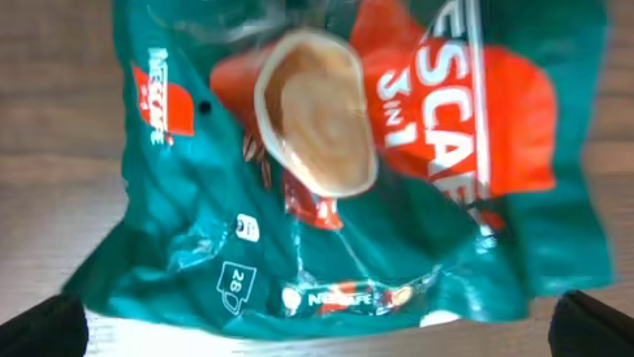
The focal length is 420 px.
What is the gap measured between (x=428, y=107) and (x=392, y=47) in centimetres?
3.0

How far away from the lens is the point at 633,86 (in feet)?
0.729

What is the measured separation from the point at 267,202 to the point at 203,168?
0.034 meters

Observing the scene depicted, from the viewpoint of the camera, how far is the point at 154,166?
181 mm

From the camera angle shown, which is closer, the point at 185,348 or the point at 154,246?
the point at 154,246

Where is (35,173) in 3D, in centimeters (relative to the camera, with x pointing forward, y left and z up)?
(22.8, 15.2, 0.2)

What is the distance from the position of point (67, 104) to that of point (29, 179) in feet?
0.152

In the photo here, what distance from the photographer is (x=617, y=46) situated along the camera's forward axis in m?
0.219

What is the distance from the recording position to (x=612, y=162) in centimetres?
22.9

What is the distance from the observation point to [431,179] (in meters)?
0.174

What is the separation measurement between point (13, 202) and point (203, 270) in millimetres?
133

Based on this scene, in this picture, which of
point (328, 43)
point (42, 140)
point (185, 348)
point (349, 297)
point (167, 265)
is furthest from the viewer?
point (185, 348)

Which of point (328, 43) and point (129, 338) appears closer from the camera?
point (328, 43)

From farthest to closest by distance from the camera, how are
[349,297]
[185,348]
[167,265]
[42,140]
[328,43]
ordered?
[185,348], [42,140], [167,265], [349,297], [328,43]

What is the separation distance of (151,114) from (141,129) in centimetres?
1.0

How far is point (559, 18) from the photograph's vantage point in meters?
0.173

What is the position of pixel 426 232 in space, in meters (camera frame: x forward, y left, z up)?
(0.160, -0.042, -0.021)

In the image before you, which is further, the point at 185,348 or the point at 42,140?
the point at 185,348

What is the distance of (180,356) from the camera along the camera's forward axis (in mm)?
247

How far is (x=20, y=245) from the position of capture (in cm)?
23.5

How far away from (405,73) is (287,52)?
5.2cm

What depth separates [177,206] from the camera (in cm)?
18.0

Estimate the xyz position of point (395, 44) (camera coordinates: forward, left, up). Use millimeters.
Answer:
(151, -28, 48)
